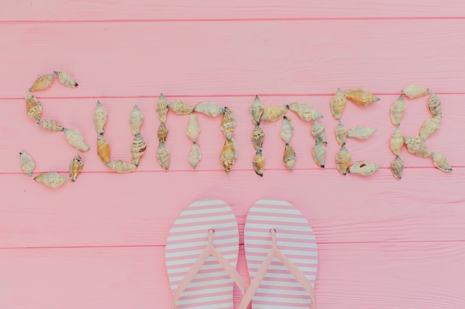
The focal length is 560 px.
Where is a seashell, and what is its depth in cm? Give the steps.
Pixel: (361, 96)
Opposite edges: (344, 92), (379, 100)
Span in the image = sqrt((379 - 344)^2 + (100 - 92)^2) = 36 px
Actual span: about 4.6 cm
Distance = focal length * actual span / span in the image = 560 * 4.6 / 36 = 71.6 cm
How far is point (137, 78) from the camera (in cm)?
73.5
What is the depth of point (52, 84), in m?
0.733
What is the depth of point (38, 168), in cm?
73.0
